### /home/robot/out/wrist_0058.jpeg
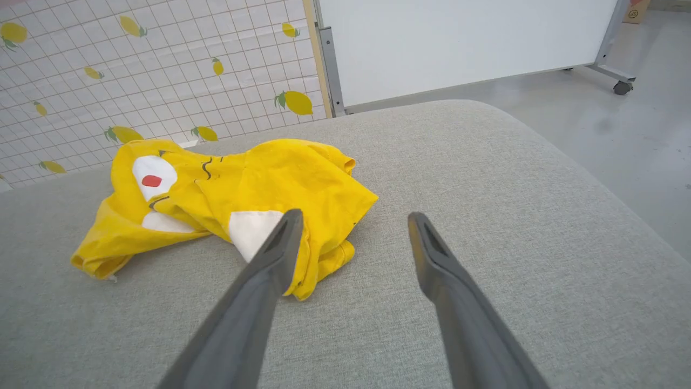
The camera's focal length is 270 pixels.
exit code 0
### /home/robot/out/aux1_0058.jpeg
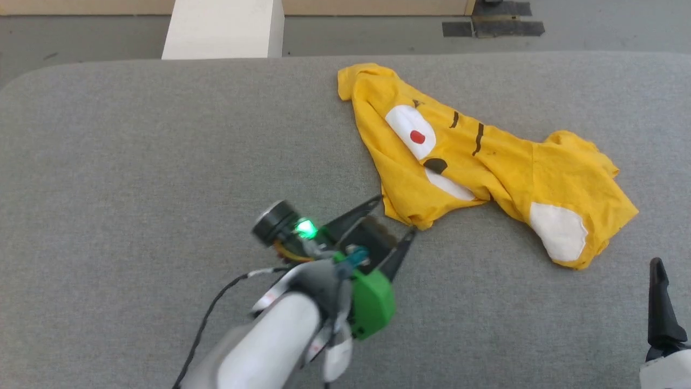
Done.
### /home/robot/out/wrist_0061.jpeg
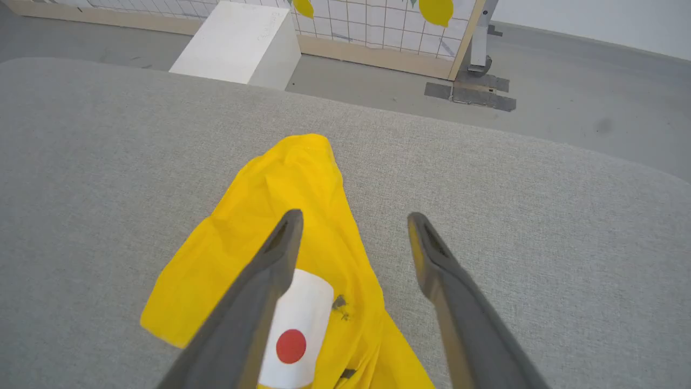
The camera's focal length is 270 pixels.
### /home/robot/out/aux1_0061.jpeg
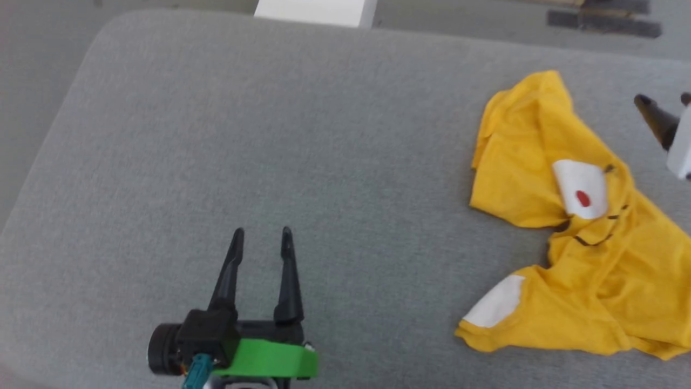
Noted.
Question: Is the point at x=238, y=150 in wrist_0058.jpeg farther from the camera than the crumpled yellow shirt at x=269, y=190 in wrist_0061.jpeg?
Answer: yes

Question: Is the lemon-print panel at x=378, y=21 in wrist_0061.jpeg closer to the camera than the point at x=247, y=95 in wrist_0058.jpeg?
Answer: yes

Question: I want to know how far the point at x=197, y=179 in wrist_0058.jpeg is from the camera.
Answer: 29.9 cm

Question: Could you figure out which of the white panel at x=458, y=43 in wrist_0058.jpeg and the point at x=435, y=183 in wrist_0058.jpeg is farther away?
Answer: the white panel at x=458, y=43 in wrist_0058.jpeg

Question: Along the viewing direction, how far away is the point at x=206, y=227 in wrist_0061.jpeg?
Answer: 22.6 cm

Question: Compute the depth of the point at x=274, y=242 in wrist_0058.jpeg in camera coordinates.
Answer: 8.9 cm

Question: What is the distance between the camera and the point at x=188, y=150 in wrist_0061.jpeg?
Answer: 28.4 cm

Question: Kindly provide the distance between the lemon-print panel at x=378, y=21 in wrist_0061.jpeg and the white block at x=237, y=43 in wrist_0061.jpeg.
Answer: 36.0 cm

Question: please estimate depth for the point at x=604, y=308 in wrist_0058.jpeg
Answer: 19.2 cm

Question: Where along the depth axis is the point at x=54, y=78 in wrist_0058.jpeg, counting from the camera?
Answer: 72.6 cm

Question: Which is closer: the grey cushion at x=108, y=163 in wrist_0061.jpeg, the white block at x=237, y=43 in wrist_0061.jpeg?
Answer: the grey cushion

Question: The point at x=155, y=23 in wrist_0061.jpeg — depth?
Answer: 87.4 cm

